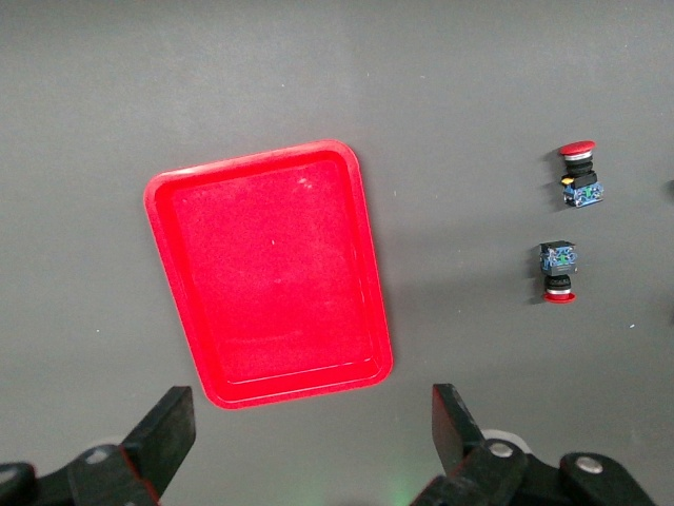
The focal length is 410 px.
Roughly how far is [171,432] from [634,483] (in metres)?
0.127

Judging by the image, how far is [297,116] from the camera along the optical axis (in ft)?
1.640

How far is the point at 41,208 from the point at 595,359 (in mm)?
794

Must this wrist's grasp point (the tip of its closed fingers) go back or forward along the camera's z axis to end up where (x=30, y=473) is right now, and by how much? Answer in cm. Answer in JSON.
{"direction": "back", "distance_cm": 6.5}

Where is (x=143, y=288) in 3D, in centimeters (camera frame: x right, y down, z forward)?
(-26.8, 4.2, 55.4)

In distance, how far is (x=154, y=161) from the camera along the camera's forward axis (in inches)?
20.13

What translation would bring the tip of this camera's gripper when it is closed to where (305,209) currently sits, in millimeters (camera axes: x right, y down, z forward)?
(-34, -124, 362)

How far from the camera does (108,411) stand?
603 mm

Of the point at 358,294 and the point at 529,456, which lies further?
the point at 358,294

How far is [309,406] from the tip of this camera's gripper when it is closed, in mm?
470

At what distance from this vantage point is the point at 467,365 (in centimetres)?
59.2

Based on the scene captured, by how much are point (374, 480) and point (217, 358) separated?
31.5 cm

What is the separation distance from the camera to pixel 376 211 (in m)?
0.531

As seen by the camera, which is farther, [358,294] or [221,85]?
[358,294]

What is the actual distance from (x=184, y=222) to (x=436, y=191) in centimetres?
32.8

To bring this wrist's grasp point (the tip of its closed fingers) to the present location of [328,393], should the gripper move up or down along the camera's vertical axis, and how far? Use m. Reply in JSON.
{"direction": "down", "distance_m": 0.138}

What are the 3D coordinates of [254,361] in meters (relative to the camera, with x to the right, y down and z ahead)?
(-0.123, 0.148, 0.583)

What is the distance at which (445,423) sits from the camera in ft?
0.428

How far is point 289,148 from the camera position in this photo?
1.605ft

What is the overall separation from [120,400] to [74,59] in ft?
1.511

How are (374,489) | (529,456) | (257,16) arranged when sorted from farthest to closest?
(374,489) > (257,16) > (529,456)

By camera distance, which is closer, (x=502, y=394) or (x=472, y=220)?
(x=472, y=220)

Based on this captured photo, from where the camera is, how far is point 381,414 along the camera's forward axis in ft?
2.004

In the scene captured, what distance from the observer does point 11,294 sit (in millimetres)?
554

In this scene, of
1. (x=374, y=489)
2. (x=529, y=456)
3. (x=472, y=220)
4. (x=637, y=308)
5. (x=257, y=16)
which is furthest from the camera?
(x=374, y=489)

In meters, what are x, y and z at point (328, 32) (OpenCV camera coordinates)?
(-0.014, -0.264, 0.476)

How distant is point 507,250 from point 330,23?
36.2 centimetres
